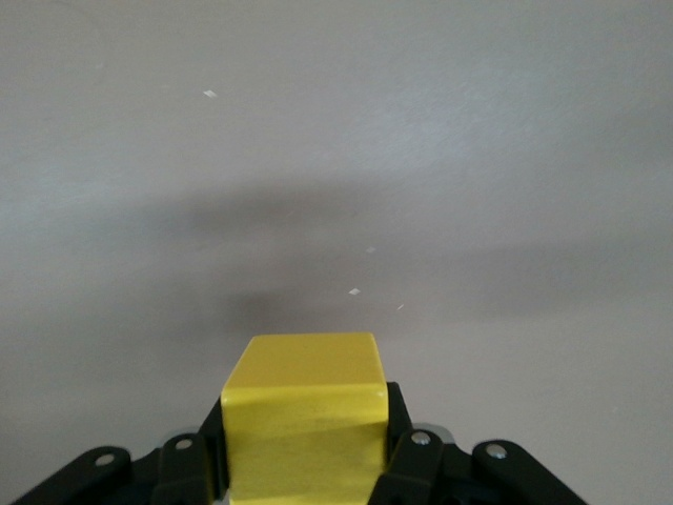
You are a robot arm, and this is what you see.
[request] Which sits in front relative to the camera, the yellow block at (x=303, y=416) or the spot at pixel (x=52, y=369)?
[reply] The yellow block at (x=303, y=416)
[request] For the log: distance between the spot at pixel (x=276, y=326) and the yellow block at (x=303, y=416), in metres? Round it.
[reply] Approx. 0.19 m
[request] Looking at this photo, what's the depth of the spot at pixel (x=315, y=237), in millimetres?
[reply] Approx. 296 mm
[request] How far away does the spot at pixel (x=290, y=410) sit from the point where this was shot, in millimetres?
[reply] Approx. 120 mm
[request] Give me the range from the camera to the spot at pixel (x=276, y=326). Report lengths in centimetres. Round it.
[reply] Approx. 31 cm
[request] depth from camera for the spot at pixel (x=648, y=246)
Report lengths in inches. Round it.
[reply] Approx. 11 in
